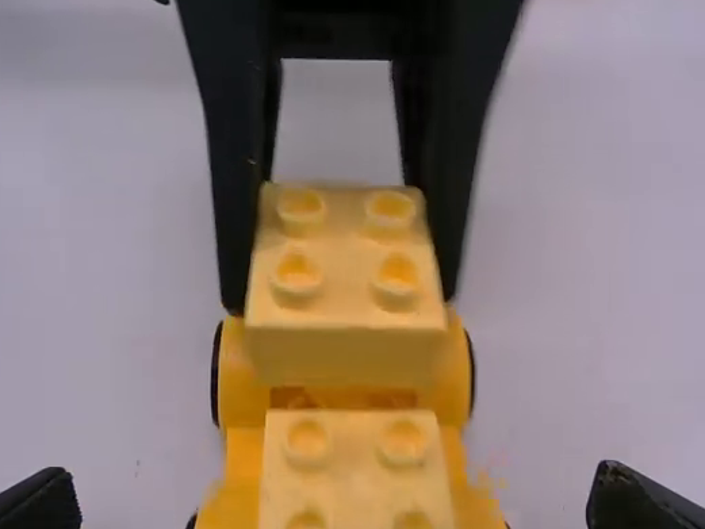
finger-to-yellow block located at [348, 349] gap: 0.028m.
